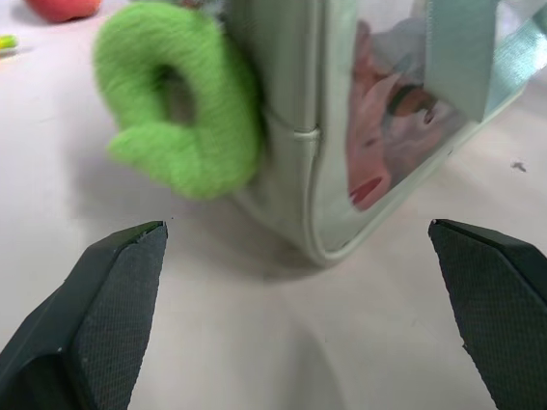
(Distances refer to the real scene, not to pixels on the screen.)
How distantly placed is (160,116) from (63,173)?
0.408ft

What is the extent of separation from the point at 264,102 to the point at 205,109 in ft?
0.060

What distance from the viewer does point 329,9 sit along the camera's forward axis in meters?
0.090

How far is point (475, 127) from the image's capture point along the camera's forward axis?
24.0 cm

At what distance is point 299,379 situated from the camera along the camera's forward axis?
0.132 m

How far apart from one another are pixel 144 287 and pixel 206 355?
6.5 centimetres

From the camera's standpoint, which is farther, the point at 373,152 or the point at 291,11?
the point at 373,152

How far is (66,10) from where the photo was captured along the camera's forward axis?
389mm

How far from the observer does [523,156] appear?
0.229 m

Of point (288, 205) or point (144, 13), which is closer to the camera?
point (144, 13)

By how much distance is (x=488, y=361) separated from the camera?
7.8cm

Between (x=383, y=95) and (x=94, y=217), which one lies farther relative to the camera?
(x=94, y=217)

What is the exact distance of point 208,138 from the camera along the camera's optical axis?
11.7 cm

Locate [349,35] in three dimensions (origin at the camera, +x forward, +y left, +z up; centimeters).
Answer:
(10.1, -2.0, 4.5)

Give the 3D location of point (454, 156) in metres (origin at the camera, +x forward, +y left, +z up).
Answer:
(0.230, -0.108, 0.029)

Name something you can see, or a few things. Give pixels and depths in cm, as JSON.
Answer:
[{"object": "green pouch", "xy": [341, 98], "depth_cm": 11.1}]

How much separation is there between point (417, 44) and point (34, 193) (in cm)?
20.2

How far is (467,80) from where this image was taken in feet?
0.416
